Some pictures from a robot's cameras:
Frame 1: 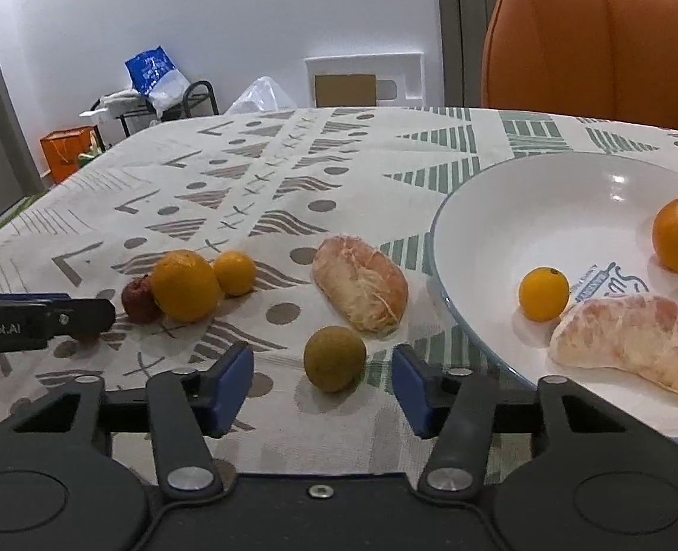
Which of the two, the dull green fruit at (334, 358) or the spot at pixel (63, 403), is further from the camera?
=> The dull green fruit at (334, 358) lies farther out.
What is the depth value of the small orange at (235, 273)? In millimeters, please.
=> Around 234mm.
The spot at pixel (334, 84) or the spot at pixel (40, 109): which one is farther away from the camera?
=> I think the spot at pixel (40, 109).
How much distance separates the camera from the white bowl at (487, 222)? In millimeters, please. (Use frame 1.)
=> Approximately 228mm.
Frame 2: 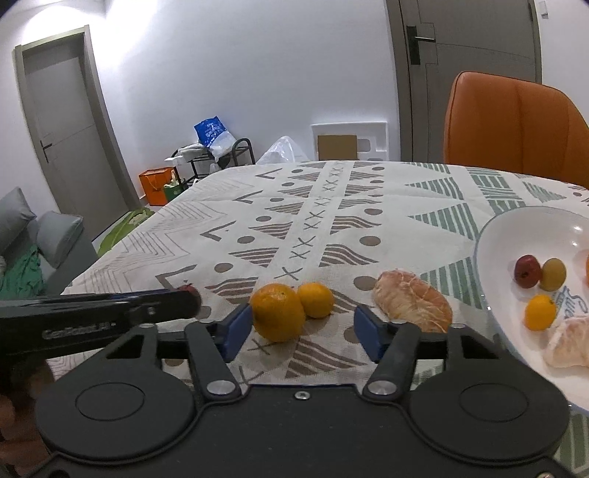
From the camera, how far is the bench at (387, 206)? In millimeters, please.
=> Around 285mm.
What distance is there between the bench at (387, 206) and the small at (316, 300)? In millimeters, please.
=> Somewhere around 154mm.
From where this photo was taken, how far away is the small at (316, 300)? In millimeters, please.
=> That's 181mm.
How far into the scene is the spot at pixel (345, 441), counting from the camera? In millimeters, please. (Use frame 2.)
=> About 41mm.
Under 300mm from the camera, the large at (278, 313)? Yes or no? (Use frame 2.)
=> Yes
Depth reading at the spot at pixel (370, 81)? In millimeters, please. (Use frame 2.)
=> Approximately 1321mm.
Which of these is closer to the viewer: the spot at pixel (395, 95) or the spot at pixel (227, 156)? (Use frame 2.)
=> The spot at pixel (395, 95) is the nearer one.
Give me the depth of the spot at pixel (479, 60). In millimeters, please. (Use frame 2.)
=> Roughly 994mm from the viewpoint.
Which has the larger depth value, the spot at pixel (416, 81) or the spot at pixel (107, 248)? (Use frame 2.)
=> Farther: the spot at pixel (107, 248)
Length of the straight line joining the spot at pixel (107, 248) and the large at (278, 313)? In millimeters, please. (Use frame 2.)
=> Estimated: 2349mm.
